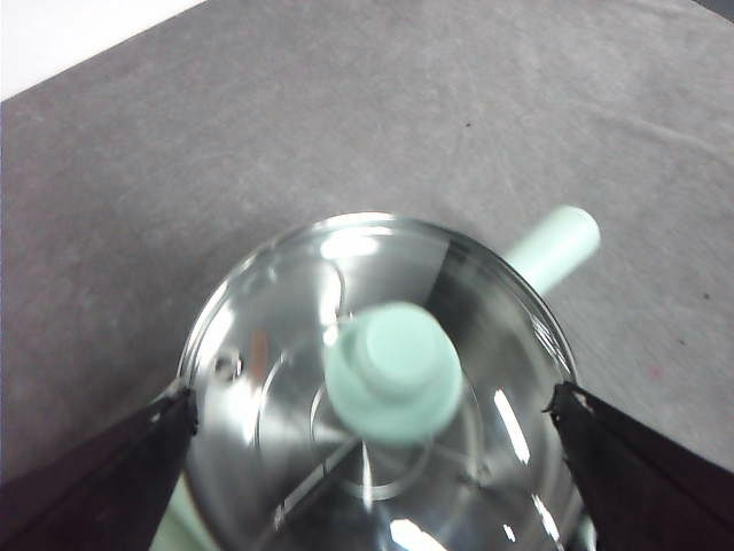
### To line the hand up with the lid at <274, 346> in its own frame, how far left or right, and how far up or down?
left 1.8 in, down 1.4 in

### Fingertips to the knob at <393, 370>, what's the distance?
1.6 in

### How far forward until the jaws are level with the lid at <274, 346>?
3.7 in

